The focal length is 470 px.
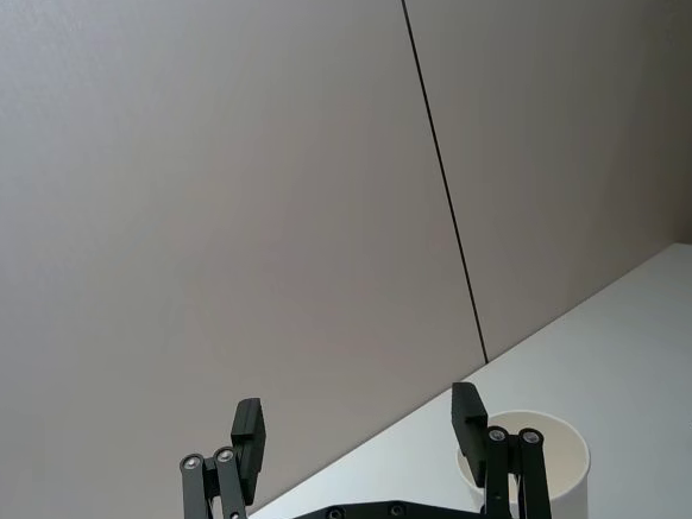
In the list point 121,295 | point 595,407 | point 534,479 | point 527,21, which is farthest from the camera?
point 527,21

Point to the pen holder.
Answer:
[548, 454]

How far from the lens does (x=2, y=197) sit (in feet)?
1.24

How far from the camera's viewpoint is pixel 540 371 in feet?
2.02

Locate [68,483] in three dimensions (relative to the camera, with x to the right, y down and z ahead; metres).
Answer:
(-0.267, 0.216, 0.439)

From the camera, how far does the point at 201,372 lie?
48.6cm

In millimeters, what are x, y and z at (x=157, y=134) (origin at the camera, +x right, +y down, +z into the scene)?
(-174, -115, 427)

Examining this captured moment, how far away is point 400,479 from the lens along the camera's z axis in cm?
51.3

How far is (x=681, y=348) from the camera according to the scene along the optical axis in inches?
22.95

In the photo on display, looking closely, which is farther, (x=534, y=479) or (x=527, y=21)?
(x=527, y=21)

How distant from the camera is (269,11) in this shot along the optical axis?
0.46m

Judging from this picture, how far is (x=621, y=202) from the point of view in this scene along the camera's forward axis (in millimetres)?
772

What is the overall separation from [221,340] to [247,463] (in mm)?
352

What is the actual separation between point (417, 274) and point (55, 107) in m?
0.43

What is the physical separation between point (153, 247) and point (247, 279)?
3.94 inches

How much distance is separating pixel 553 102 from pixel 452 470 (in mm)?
508

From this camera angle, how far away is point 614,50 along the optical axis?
2.301 ft

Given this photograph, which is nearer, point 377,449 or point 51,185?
point 51,185
